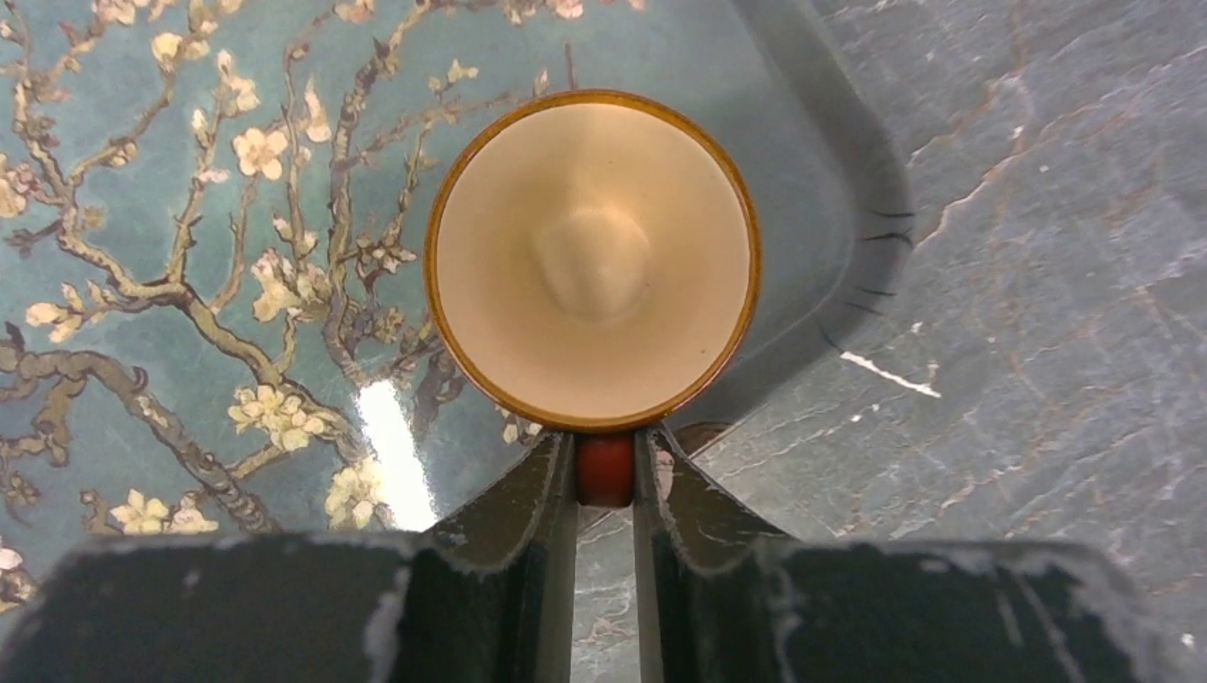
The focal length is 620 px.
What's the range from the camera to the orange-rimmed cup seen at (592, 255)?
Roughly 117 mm.
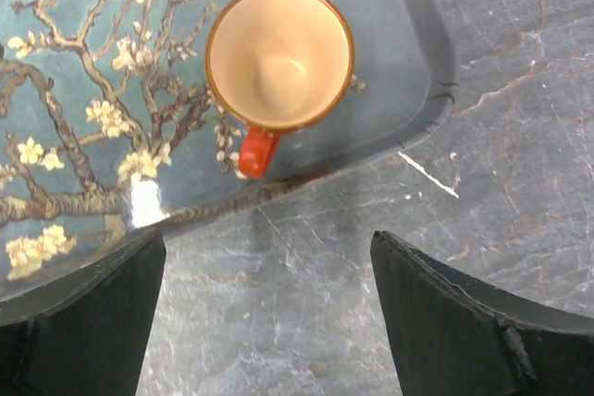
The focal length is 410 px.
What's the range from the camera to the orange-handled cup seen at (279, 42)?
Roughly 173 mm.
